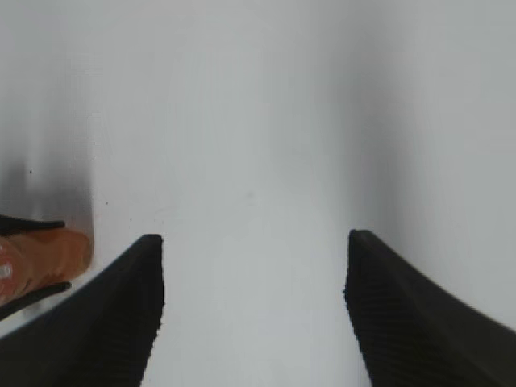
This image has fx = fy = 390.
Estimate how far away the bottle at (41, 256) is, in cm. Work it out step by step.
Physical size ≈ 5.3 cm
Opposite edges: (36, 230), (47, 285)
Size in pixels = √((47 - 36)² + (285 - 230)²) = 56 px
Depth = focal length · physical size / size in pixels = 390 · 5.3 / 56 = 36.9 cm
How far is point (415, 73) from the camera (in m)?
0.382
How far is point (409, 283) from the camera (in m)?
0.088
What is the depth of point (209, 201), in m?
0.413
